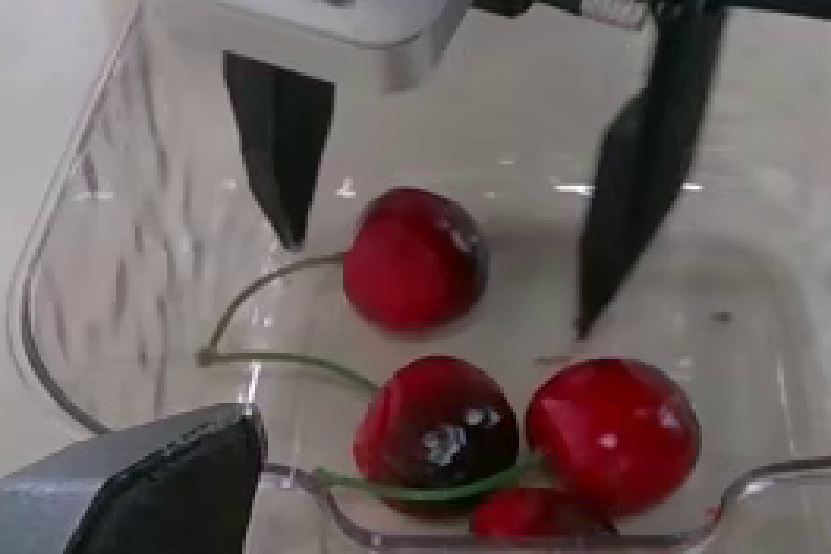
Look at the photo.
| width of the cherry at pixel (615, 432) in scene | 3cm |
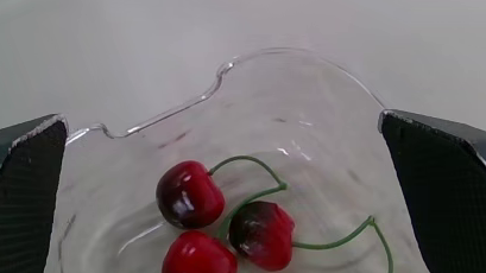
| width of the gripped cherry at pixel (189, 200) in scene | 3cm |
